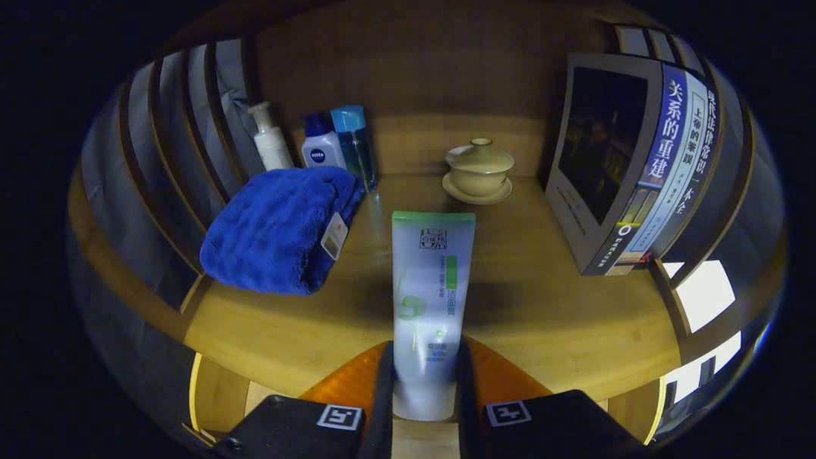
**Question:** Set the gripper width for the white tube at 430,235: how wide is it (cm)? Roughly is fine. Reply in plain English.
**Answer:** The white tube at 430,235: about 3 cm.

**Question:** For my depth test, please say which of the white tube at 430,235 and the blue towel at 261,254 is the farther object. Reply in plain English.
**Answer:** It would be the blue towel.

